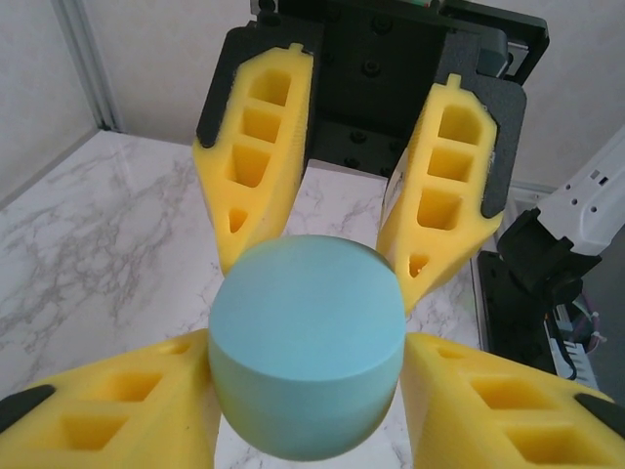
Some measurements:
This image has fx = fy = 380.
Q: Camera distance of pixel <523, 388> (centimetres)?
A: 6.2
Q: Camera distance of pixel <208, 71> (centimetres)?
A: 69.7
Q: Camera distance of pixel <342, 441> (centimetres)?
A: 6.4
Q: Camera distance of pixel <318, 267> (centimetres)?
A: 8.1
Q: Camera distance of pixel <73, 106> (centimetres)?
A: 72.1
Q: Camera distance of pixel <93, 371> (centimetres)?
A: 6.3
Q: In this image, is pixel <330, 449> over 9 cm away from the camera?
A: No.
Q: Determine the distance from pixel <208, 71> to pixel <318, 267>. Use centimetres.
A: 71.3
